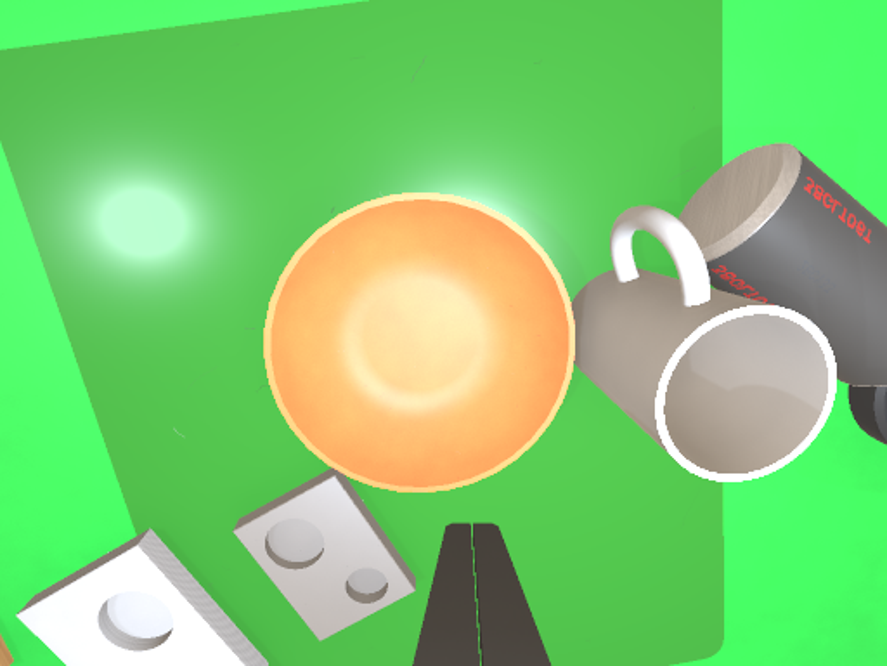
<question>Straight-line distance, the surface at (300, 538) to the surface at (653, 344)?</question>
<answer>0.23 m</answer>
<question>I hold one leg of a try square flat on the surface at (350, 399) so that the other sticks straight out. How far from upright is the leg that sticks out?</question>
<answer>36°</answer>
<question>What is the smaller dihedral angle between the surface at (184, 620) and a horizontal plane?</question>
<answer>0°</answer>
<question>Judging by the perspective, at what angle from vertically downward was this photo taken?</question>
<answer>15°</answer>
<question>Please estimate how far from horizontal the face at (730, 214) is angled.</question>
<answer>90°</answer>
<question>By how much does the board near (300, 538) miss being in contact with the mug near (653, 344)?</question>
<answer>0.15 m</answer>
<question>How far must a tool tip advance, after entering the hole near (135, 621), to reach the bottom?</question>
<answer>0.01 m</answer>
